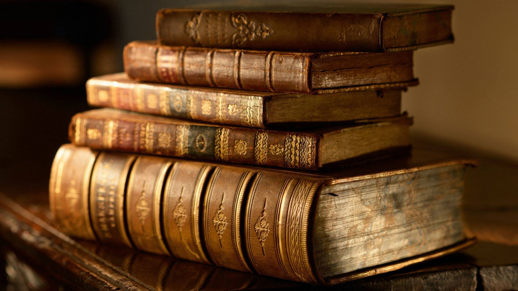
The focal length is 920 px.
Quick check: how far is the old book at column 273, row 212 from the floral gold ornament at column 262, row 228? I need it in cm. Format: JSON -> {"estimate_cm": 1.6}
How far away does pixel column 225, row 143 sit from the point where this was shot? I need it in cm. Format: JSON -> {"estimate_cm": 75.3}
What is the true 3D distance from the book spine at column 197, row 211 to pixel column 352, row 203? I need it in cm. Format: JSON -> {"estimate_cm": 12.9}
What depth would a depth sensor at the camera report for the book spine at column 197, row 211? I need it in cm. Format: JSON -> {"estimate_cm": 75.4}
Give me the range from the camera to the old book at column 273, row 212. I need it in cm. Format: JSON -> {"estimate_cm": 70.7}
